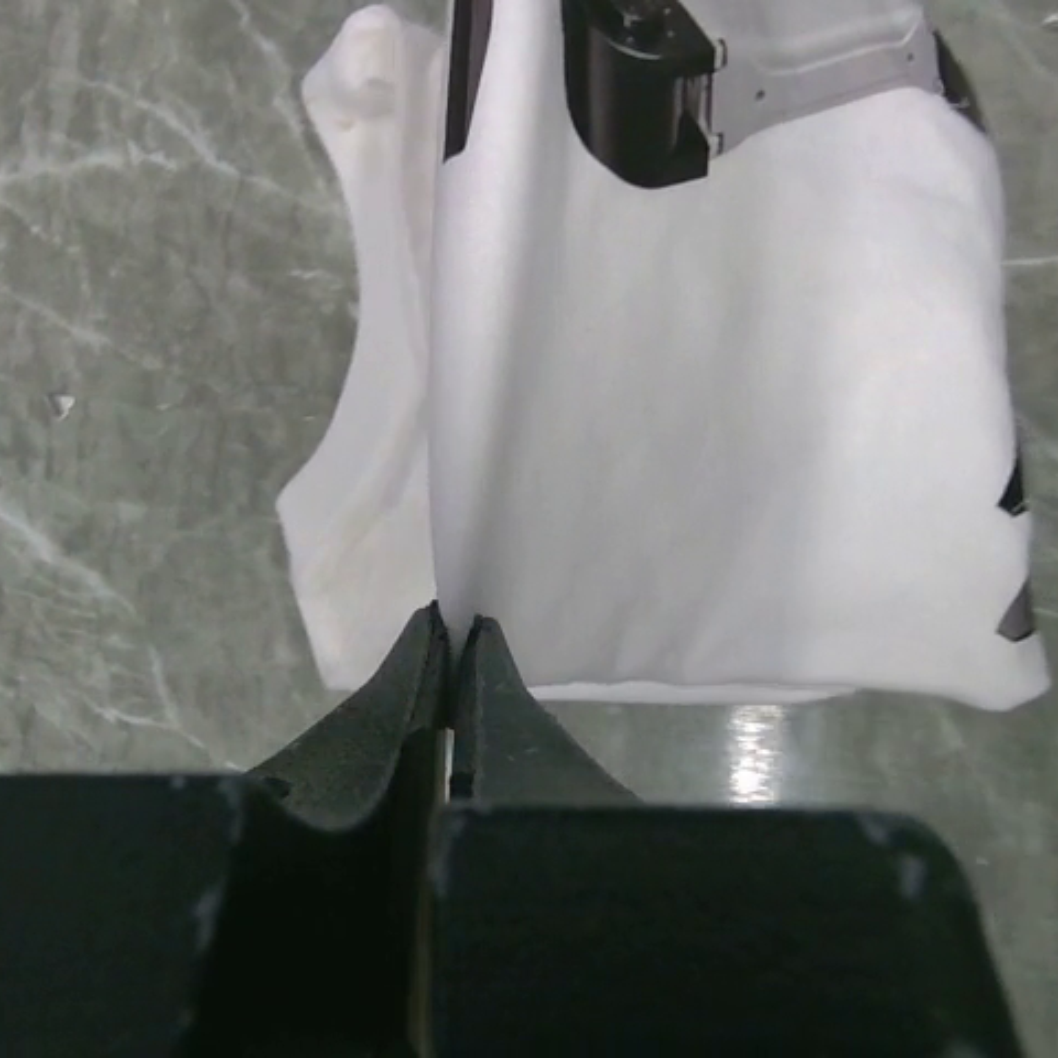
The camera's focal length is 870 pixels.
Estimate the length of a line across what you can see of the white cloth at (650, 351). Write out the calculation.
Actual size ≈ 20.0 cm
Edges: (357, 344), (1003, 361)
Size in the image = √((1003 − 357)² + (361 − 344)²) = 646 px
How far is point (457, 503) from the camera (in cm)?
14.5
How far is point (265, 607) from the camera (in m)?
0.298
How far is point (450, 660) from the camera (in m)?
0.124
